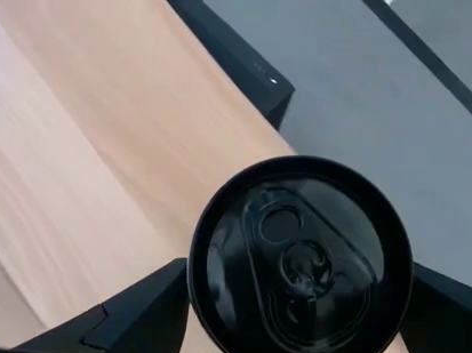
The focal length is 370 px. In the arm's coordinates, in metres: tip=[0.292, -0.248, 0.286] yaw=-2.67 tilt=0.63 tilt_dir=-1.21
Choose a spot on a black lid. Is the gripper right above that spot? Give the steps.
Black lid: pixel (295, 269)
Where the gripper would land: (293, 271)
Offset right in the picture: about -0.003 m
Offset up in the picture: about -0.002 m
Picture right, in the arm's axes = (cos(yaw), sin(yaw)) = (cos(-2.67), sin(-2.67)) = (-0.891, -0.454)
Picture up, in the arm's axes = (-sin(yaw), cos(yaw)) = (0.454, -0.891)
Move = offset right * picture right + offset up * picture up = -0.003 * (-0.891, -0.454) + (-0.002) * (0.454, -0.891) = (0.002, 0.003) m
Target = tip + move = (0.292, -0.248) + (0.002, 0.003) = (0.294, -0.245) m
Length of the move = sqrt(0.002^2 + 0.003^2) = 0.004 m
Lined up (within 0.02 m)? 0.004 < 0.02, so yes
